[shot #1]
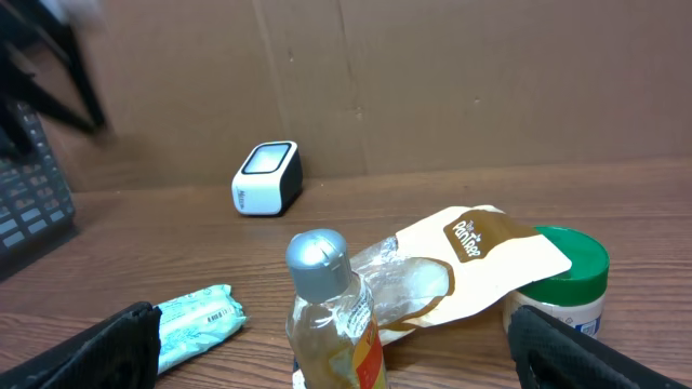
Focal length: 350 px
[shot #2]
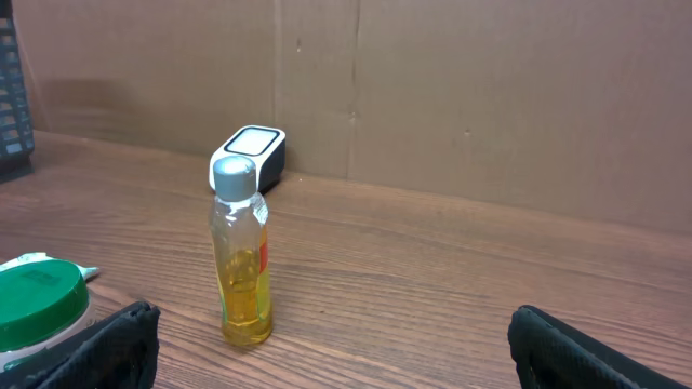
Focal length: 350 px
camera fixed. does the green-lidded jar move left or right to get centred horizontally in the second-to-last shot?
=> left
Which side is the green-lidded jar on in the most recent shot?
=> left
